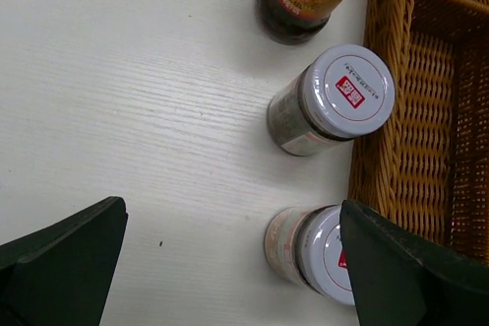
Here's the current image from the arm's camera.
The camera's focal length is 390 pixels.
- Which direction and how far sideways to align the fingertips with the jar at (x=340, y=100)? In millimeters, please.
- Close to 66 mm to the right.
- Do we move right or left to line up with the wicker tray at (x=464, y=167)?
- The answer is right.
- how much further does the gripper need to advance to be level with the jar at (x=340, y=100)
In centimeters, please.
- That'd be 10.5 cm.
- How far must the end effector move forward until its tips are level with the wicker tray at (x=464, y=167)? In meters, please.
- Around 0.134 m to go.
